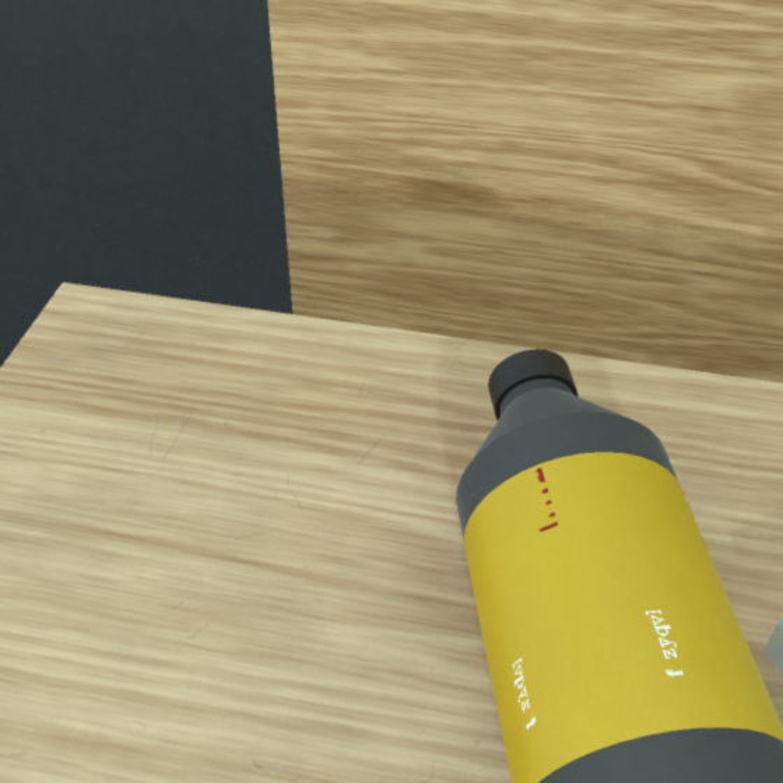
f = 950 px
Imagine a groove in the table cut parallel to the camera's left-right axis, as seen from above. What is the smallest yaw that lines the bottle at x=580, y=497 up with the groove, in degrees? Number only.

84

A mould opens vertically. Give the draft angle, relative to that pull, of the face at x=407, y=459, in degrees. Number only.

90

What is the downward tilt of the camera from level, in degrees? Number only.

45

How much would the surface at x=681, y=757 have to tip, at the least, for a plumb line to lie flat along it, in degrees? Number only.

84

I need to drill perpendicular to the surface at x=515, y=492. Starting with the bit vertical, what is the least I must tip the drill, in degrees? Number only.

40

